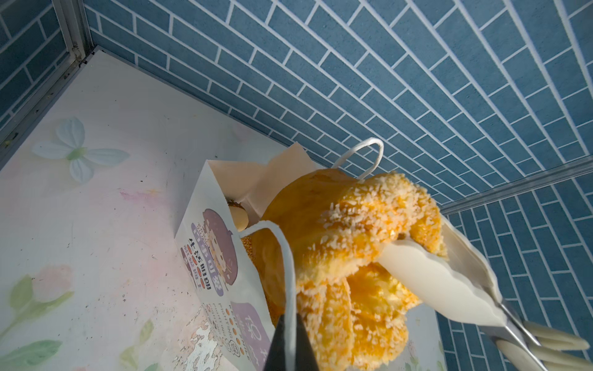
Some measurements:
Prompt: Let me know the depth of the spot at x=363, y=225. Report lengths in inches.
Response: roughly 3.9 in

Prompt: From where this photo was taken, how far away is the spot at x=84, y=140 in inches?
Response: roughly 14.5 in

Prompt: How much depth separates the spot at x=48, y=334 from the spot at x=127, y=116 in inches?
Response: roughly 6.0 in

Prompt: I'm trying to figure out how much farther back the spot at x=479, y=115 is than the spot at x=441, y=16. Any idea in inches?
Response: roughly 5.8 in

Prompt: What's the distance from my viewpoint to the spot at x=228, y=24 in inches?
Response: roughly 16.1 in

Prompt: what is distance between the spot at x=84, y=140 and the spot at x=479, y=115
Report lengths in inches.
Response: roughly 33.5 in

